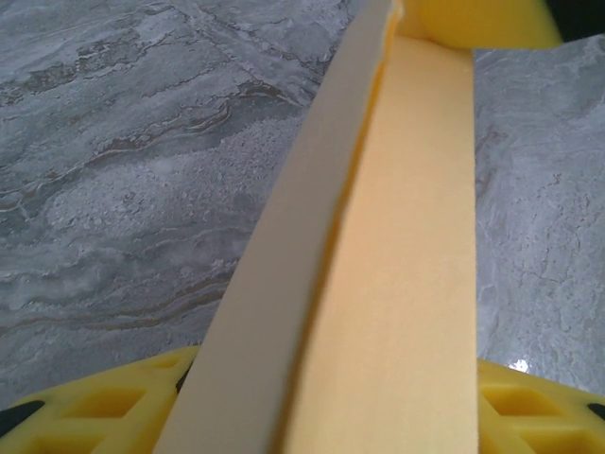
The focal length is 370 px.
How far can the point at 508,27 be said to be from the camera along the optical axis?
0.094 m

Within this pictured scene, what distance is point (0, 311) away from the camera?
16.3cm

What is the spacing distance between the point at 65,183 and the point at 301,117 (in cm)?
14.7

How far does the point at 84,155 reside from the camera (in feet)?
0.717

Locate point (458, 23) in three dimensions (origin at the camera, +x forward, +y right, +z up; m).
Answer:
(0.102, 0.042, 0.057)

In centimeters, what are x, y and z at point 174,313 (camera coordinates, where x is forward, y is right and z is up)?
(16.7, -6.0, -3.9)

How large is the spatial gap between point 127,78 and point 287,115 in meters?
0.121

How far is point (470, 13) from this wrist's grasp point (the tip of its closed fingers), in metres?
0.101

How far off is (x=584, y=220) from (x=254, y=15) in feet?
0.984

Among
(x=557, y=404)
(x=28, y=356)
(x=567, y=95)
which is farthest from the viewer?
(x=567, y=95)

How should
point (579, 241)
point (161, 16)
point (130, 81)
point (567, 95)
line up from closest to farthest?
1. point (579, 241)
2. point (130, 81)
3. point (567, 95)
4. point (161, 16)

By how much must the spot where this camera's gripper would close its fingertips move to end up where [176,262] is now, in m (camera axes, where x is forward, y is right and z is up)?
(0.089, -0.066, 0.018)

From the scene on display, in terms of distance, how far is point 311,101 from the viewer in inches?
10.25

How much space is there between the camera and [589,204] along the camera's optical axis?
221 mm

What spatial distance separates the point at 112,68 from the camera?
0.269 metres

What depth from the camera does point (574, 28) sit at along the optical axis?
0.089 m

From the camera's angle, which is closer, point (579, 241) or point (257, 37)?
point (579, 241)

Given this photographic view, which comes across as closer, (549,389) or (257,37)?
(549,389)

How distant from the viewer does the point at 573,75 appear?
0.995 ft

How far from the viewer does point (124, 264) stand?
0.180 m

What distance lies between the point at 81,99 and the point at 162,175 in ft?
0.310

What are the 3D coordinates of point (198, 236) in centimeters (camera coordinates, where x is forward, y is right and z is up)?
(19.1, -5.6, -0.5)

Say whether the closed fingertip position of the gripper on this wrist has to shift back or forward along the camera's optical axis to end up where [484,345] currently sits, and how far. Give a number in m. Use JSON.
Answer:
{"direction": "forward", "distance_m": 0.075}

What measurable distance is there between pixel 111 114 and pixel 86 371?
164mm

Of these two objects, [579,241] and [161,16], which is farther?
[161,16]

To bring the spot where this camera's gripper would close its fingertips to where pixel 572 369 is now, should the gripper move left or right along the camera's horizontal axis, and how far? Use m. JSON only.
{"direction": "right", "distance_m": 0.117}
